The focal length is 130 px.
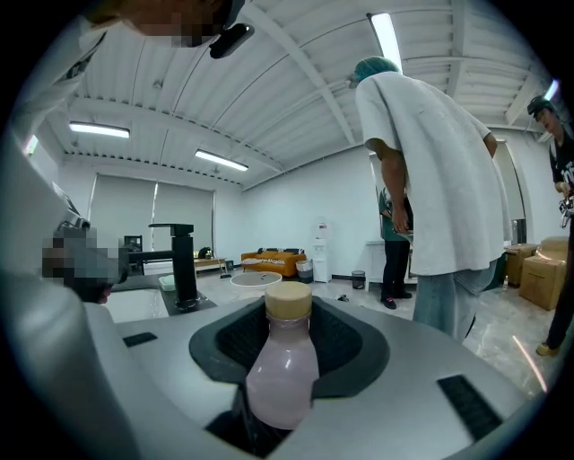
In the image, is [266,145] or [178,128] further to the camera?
[266,145]

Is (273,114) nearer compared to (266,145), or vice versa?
(273,114)

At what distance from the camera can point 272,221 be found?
12.686 ft

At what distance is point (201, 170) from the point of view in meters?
3.27

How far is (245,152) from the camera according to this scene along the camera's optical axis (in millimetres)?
2562

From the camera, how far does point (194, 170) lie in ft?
10.45

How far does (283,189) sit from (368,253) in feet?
8.72

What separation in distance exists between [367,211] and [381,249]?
876mm

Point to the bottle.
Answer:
[280, 364]

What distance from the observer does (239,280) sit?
1615mm

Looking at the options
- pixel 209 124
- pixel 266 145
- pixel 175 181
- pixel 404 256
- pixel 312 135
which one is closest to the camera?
pixel 404 256

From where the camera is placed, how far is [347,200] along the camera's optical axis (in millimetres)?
2643

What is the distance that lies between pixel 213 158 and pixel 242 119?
0.95 m

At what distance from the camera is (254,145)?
2.60 meters

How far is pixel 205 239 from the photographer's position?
3.86 meters

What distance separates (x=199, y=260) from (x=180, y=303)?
10.982 ft

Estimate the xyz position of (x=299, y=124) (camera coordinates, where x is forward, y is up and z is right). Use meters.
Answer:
(2.058, 1.905, 0.178)

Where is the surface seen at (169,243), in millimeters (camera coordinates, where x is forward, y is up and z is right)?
(3023, -363, -3297)
